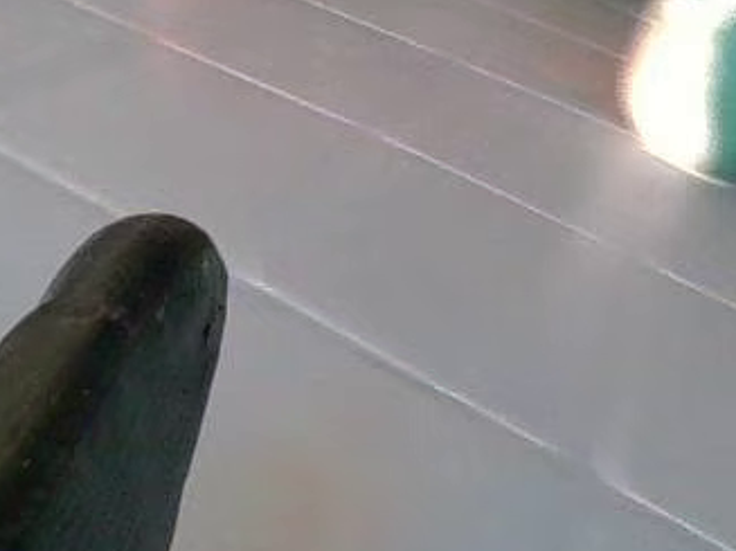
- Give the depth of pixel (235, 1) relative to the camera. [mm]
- Approx. 425 mm.
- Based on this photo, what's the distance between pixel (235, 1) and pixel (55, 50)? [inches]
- Approx. 4.3 in.
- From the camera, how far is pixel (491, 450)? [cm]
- Approx. 20.8 cm.
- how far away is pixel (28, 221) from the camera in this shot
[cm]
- Approx. 24.8 cm.
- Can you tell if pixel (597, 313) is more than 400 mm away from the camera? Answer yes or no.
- No.
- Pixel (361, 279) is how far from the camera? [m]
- Approx. 0.254 m.
